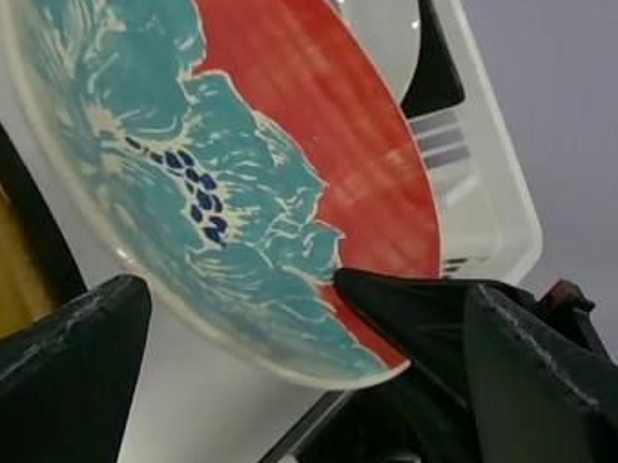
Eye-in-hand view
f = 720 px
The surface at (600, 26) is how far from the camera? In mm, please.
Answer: 700 mm.
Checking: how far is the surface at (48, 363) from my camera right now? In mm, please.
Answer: 101 mm.
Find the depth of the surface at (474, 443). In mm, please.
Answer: 268 mm.
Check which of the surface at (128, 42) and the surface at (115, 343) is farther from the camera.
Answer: The surface at (128, 42).
